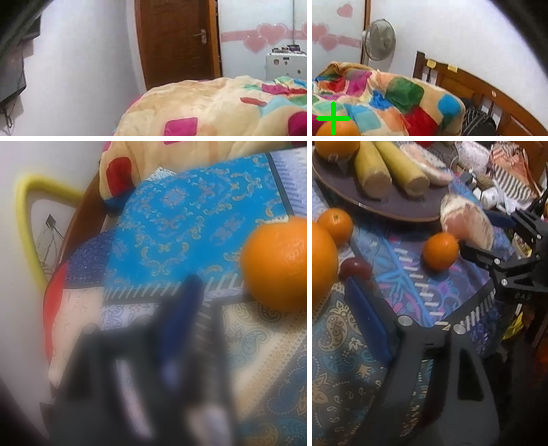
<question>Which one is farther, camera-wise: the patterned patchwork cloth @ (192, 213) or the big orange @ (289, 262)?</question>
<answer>patterned patchwork cloth</answer>
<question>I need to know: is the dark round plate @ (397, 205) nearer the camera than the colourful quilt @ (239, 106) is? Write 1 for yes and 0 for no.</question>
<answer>1</answer>
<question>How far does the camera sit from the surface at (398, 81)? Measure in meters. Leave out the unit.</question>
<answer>0.556</answer>
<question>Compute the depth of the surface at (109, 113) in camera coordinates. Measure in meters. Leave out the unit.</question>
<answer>1.237</answer>
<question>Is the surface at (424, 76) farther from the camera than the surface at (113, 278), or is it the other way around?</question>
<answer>surface at (424, 76)</answer>
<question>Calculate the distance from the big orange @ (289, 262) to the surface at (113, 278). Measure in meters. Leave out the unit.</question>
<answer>0.181</answer>
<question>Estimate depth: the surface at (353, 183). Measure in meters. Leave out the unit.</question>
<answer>0.237</answer>
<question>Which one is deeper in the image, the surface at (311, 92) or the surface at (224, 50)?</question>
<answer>surface at (224, 50)</answer>
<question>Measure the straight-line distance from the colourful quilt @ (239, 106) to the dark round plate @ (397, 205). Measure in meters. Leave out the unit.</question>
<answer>0.465</answer>
